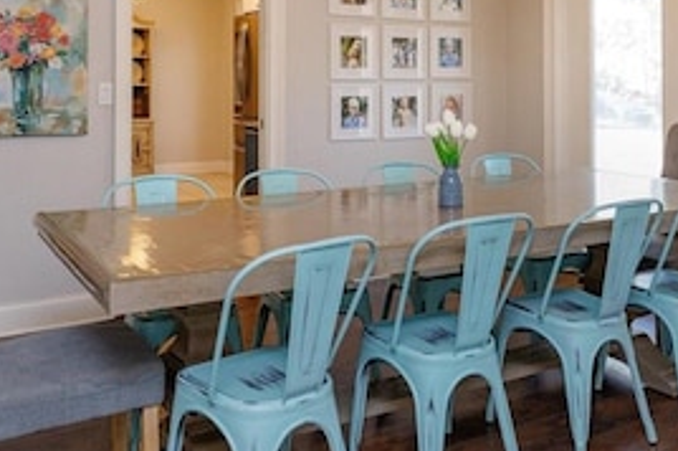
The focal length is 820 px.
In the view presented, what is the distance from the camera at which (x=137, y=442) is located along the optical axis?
2.76m

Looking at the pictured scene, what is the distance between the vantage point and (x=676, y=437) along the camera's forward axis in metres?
2.93

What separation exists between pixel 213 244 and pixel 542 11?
11.1 ft

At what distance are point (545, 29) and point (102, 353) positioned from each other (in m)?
3.61

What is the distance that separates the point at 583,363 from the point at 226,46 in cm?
805

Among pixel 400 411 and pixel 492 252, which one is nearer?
pixel 492 252

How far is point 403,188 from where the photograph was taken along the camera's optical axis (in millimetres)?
3582

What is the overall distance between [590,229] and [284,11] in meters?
2.46

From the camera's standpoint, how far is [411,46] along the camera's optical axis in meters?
5.06

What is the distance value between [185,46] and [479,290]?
8.03 meters

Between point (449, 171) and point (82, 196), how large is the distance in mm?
2053

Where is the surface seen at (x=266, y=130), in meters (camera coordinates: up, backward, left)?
(0.55, -4.70, 0.40)

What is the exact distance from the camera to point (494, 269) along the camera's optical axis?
7.93 feet

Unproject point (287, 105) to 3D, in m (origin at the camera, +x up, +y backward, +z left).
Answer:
(0.69, -4.68, 0.29)

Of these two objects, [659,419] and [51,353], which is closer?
[51,353]

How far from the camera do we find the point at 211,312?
2.68 m

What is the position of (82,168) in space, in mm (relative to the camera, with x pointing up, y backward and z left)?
(300, -4201, 1275)

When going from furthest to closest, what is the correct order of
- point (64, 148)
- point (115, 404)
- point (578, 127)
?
point (578, 127) > point (64, 148) > point (115, 404)

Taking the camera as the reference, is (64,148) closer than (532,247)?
No

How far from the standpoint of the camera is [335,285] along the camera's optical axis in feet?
6.74

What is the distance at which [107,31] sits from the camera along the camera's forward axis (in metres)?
4.14

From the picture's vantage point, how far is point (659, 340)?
3609 millimetres

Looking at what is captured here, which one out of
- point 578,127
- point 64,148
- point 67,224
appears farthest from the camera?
point 578,127
